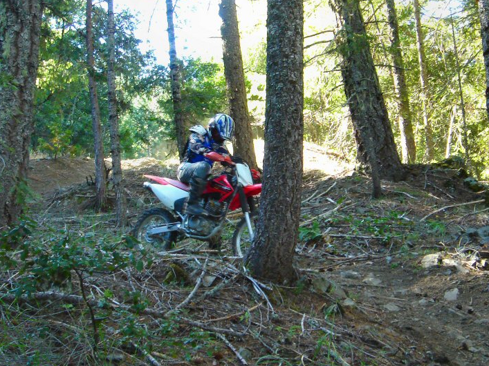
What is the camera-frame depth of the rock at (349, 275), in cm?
712.1
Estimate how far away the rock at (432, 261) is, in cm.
714.8
